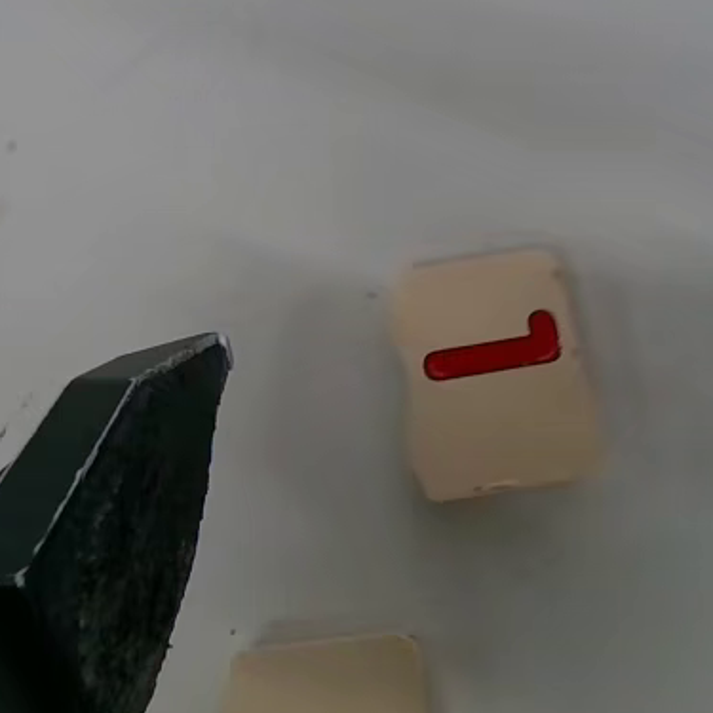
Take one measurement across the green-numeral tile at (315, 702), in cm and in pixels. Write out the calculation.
Physical size: about 2.9 cm
Edge pixels: (223, 702), (432, 702)
Size in pixels = 432 - 223 = 209 px
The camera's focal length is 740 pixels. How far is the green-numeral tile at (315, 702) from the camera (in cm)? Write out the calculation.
Depth = focal length * physical size / size in pixels = 740 * 2.9 / 209 = 10.3 cm
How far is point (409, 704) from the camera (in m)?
0.100
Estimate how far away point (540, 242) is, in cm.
12.3
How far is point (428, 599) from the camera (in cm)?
10.6
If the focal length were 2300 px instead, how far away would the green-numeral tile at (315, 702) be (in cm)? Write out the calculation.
Depth = focal length * physical size / size in pixels = 2300 * 2.9 / 209 = 31.9 cm
